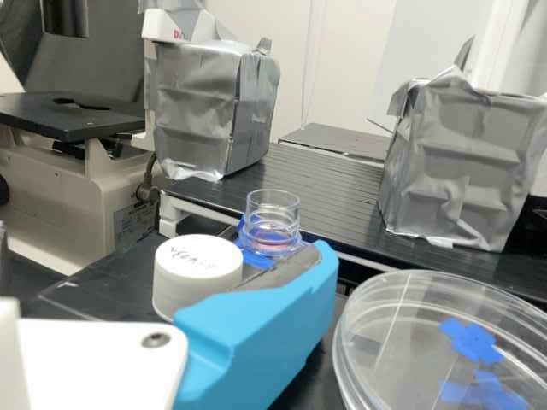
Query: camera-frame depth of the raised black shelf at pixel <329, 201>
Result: about 13.5 inches
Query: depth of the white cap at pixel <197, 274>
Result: about 6.0 inches
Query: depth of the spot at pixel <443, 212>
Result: about 11.1 inches
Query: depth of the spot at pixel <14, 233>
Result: about 19.4 inches
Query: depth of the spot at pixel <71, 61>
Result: about 41.8 inches
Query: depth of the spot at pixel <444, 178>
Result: about 10.8 inches
